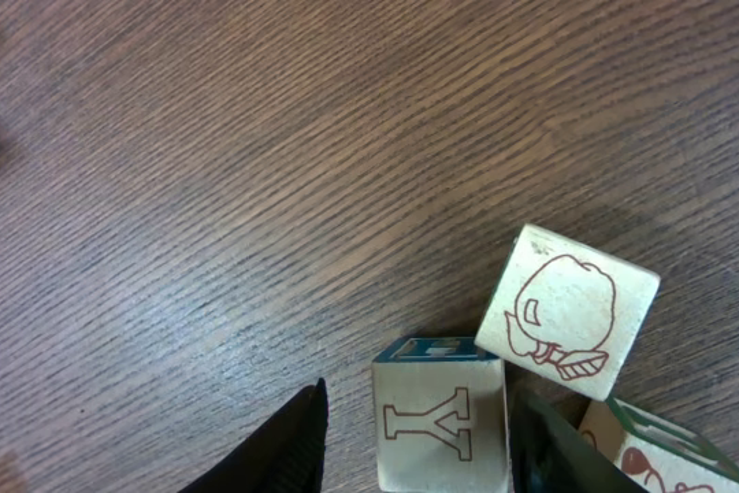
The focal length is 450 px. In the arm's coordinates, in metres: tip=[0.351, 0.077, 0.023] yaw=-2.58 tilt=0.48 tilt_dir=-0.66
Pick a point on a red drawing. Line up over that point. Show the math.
Red drawing: at (442, 423)
Where the gripper would land: (420, 402)
Gap right in the image ~ 0.005 m
Gap up in the image ~ -0.004 m
Image right, in the arm's axes = (cos(yaw), sin(yaw)) = (cos(-2.58), sin(-2.58)) = (-0.846, -0.533)
Image up, in the arm's axes = (-sin(yaw), cos(yaw)) = (0.533, -0.846)
Move = gap right * image right + gap up * image up = 0.005 * (-0.846, -0.533) + (-0.004) * (0.533, -0.846) = (-0.006, 0.001) m
New position = tip + move = (0.351, 0.077) + (-0.006, 0.001) = (0.345, 0.078) m
Length of the move = sqrt((-0.006)**2 + 0.001**2) = 0.006 m
Lined up before the move (within 0.02 m)? 0.006 < 0.02, so yes
